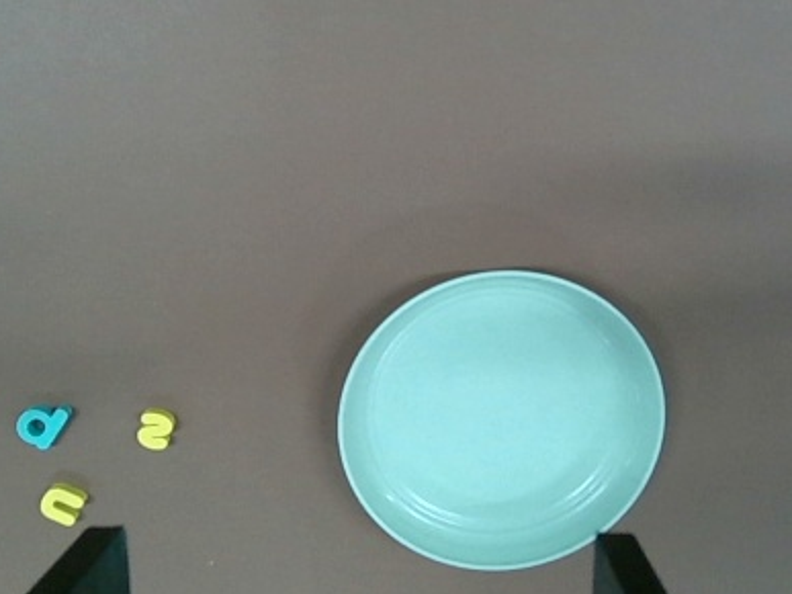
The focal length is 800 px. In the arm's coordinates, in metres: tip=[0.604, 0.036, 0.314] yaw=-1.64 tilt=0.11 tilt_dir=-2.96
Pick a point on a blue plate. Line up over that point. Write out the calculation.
Blue plate: at (504, 406)
Where the gripper would land: (381, 243)
Offset right in the image ≈ 0.074 m
Offset up in the image ≈ -0.105 m
Image right, in the arm's axes = (cos(yaw), sin(yaw)) = (cos(-1.64), sin(-1.64)) = (-0.069, -0.998)
Image up, in the arm's axes = (-sin(yaw), cos(yaw)) = (0.998, -0.069)
Move = offset right · image right + offset up · image up = 0.074 · (-0.069, -0.998) + (-0.105) · (0.998, -0.069) = (-0.110, -0.067) m
Goal = tip + move = (0.604, 0.036) + (-0.110, -0.067) = (0.494, -0.031) m
Length of the move = √((-0.110)² + (-0.067)²) = 0.129 m
Lined up before moving (within 0.02 m)? 0.129 ≥ 0.02, so no
